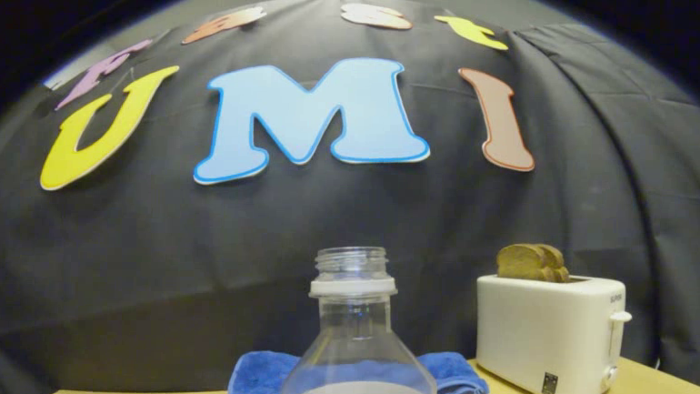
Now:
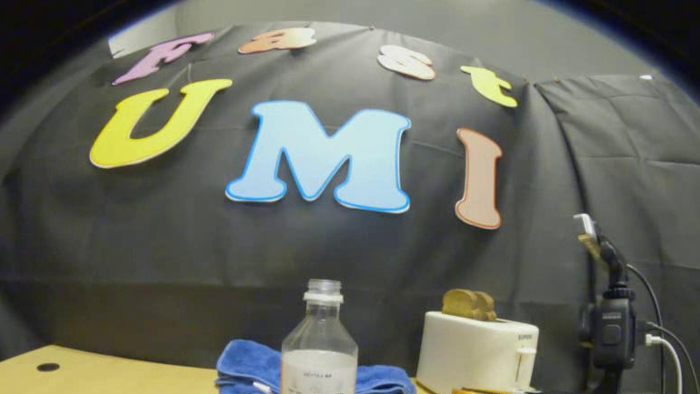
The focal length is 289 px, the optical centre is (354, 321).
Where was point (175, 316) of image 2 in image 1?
[171, 335]
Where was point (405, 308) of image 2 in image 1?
[449, 275]
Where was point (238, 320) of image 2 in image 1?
[245, 328]
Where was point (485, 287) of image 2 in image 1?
[542, 239]
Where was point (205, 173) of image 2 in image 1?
[166, 163]
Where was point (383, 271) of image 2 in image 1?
[413, 237]
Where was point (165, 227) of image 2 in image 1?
[138, 234]
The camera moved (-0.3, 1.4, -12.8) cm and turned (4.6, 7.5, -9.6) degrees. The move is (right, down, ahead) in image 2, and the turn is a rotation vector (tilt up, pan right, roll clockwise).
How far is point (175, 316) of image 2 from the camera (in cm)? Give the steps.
Match in image 1: (171, 335)
Lens distortion: too large to triangulate
Estimated depth ≈ 50.3 cm
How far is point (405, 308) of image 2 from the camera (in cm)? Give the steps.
Match in image 1: (449, 275)
Lens distortion: too large to triangulate
Estimated depth ≈ 58.5 cm
